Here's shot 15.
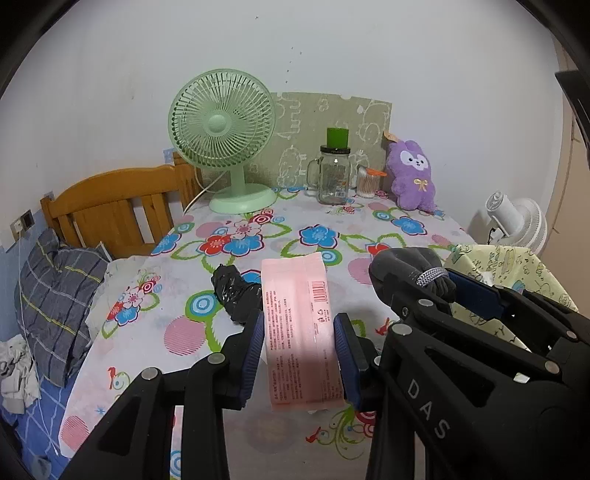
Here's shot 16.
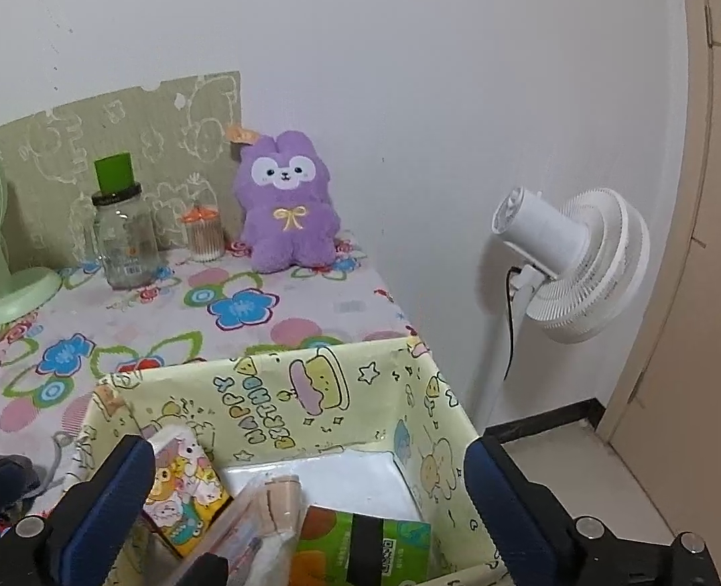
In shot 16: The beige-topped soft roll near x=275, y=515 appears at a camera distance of 18.5 centimetres.
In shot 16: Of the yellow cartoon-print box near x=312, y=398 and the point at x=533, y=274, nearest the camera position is the yellow cartoon-print box near x=312, y=398.
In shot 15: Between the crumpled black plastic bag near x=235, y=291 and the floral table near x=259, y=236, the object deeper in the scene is the floral table.
